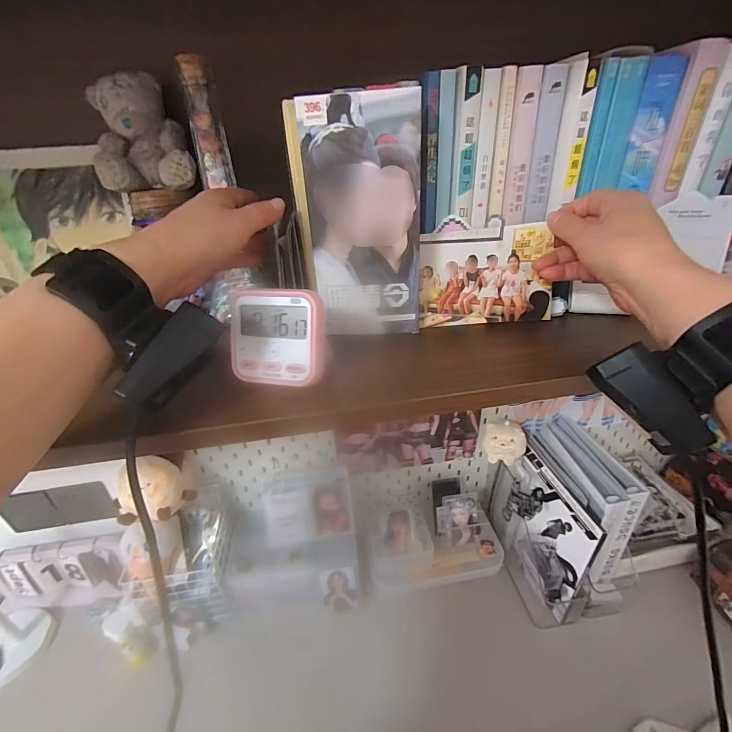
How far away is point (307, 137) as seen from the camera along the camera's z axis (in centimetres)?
27.5

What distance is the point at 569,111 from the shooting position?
11.97 inches

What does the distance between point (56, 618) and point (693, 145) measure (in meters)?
1.059

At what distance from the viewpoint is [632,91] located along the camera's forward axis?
0.303m

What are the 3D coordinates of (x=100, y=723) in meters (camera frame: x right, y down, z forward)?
(-0.374, 0.505, 0.507)

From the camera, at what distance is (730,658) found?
1.734 ft

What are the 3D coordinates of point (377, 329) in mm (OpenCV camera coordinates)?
(12, -35, 346)

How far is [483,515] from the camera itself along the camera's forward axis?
0.621 meters

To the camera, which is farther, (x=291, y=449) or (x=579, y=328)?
(x=291, y=449)

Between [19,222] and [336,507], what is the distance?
0.535 metres

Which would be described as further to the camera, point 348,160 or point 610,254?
point 348,160

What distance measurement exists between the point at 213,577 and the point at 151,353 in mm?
493

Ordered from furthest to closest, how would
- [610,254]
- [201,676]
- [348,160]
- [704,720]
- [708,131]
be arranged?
[201,676], [704,720], [708,131], [348,160], [610,254]

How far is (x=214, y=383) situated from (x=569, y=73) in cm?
38.4

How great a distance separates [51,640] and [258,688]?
0.339 metres

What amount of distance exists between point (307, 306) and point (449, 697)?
59.9cm

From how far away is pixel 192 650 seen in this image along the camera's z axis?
1.850ft

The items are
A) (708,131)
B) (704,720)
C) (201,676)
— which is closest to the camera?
(708,131)

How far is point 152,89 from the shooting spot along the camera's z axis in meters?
0.332

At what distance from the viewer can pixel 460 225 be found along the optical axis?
33.6 cm

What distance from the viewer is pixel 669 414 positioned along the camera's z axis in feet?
0.701

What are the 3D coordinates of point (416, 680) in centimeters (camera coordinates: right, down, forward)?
(7.5, 46.2, 52.8)

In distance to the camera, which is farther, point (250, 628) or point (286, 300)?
point (250, 628)
